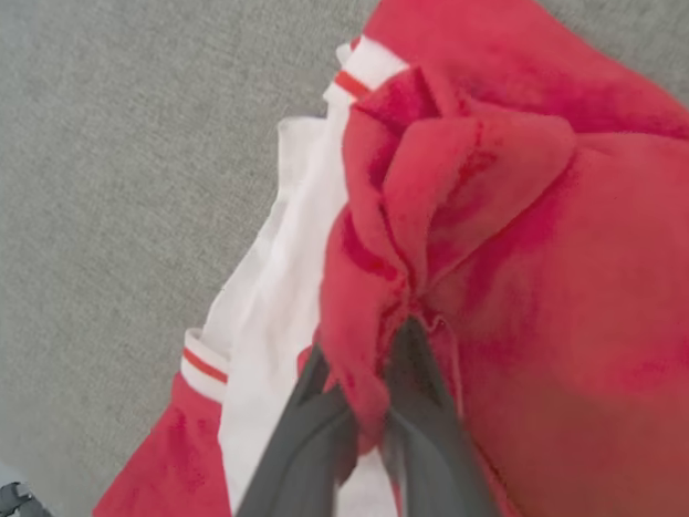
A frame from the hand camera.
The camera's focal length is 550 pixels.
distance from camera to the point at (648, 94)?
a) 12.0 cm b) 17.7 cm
a
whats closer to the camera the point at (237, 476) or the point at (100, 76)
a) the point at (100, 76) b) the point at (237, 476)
b
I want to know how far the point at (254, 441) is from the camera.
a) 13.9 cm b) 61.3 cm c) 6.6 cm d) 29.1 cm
a
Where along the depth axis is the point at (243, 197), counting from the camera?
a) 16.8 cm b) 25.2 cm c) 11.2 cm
a
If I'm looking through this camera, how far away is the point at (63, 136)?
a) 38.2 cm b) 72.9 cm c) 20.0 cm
c
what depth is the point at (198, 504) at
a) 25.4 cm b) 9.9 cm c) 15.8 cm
c
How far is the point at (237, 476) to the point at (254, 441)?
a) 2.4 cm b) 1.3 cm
b
